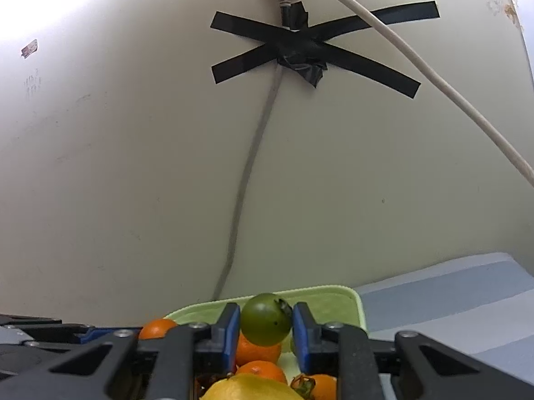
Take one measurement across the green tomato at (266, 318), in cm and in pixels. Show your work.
Actual span ≈ 2.3 cm
Edge pixels: (266, 293), (266, 346)
Span in pixels = 346 - 293 = 53 px
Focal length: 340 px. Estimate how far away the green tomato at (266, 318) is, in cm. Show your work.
Distance from the camera = focal length × actual span / span in pixels = 340 × 2.3 / 53 = 14.8 cm
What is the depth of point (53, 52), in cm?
30.5
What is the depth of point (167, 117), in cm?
32.4
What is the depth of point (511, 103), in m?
0.279
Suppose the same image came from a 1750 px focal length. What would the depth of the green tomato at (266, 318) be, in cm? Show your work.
Distance from the camera = focal length × actual span / span in pixels = 1750 × 2.3 / 53 = 75.9 cm
